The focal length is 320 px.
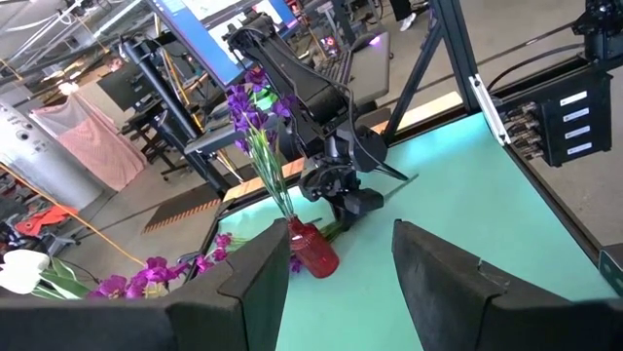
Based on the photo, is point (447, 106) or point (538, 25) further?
point (538, 25)

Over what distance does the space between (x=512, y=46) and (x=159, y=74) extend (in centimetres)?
263.1

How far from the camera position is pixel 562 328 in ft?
0.139

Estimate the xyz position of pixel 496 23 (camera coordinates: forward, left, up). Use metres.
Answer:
(2.921, -1.709, 1.445)

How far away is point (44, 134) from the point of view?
15.819 ft

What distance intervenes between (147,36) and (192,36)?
0.251 metres

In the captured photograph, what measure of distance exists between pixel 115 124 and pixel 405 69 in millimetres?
4725

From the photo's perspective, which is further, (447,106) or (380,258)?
(447,106)

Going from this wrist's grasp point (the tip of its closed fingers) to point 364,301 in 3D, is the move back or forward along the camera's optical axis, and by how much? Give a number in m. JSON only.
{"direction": "forward", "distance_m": 0.377}

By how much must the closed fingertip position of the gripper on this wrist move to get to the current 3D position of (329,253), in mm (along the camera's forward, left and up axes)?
(447, -17, -114)

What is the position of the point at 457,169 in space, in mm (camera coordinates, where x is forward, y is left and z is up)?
(597, -271, 18)

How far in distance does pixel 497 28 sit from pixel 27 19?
655.6 centimetres

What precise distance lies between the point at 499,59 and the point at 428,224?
2505 mm

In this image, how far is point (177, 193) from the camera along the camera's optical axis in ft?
12.735

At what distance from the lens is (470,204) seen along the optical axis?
52.2 centimetres

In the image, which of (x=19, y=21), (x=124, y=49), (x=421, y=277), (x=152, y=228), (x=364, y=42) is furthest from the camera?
(x=19, y=21)

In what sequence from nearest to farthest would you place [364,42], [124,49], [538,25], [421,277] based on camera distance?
[421,277]
[124,49]
[364,42]
[538,25]

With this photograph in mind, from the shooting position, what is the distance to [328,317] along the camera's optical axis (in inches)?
19.64

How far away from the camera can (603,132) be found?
654mm

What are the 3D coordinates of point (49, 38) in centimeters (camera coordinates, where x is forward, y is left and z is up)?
(506.4, 430.2, 226.7)

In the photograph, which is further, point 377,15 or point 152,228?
point 377,15

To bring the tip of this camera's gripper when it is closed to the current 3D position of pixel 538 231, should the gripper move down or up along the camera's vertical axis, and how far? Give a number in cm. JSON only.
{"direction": "down", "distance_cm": 5.4}

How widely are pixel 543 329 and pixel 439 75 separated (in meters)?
2.938

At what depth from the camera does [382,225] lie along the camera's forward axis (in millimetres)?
587

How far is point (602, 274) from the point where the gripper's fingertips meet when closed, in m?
0.413

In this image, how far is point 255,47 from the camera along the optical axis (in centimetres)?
54.7

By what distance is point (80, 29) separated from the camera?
5.255 metres
